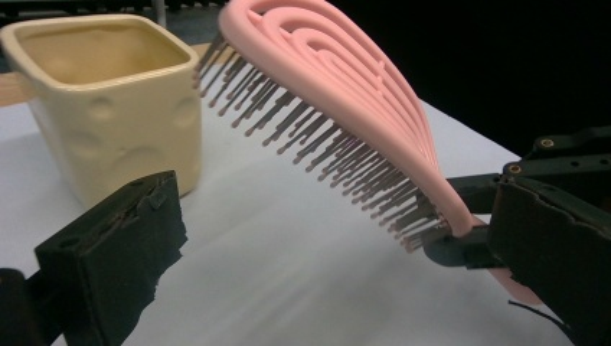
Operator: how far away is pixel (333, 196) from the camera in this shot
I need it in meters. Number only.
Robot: 0.287
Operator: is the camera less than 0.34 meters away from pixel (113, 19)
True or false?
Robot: true
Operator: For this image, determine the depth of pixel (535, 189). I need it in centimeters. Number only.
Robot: 7.6
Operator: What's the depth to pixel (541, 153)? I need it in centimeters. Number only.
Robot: 15.6
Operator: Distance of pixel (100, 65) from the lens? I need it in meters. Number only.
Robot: 0.216
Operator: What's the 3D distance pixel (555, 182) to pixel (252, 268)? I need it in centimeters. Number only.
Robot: 18.3
